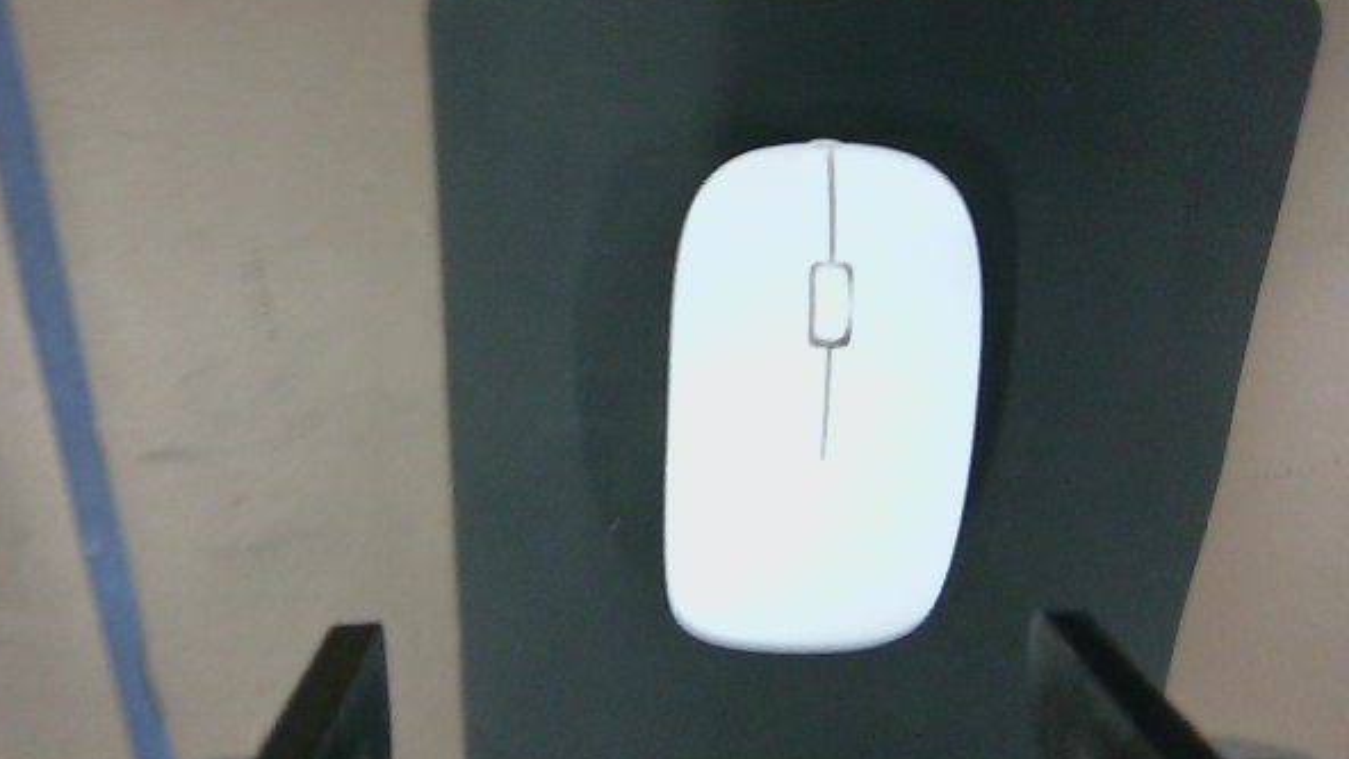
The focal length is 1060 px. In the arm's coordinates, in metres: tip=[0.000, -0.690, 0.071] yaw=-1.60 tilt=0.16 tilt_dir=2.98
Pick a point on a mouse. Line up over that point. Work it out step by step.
Mouse: pixel (826, 292)
Where the gripper would land: (690, 492)
Gap right in the picture ~ 0.025 m
Gap up in the picture ~ 0.041 m
Picture right, in the arm's axes = (cos(yaw), sin(yaw)) = (cos(-1.60), sin(-1.60)) = (-0.029, -1.000)
Picture up, in the arm's axes = (-sin(yaw), cos(yaw)) = (1.000, -0.029)
Move = gap right * picture right + gap up * picture up = 0.025 * (-0.029, -1.000) + 0.041 * (1.000, -0.029) = (0.040, -0.026) m
Target = tip + move = (0.000, -0.690) + (0.040, -0.026) = (0.040, -0.716) m
Length of the move = sqrt(0.040**2 + (-0.026)**2) = 0.048 m
Lined up already (within 0.02 m)? 0.048 >= 0.02, so no
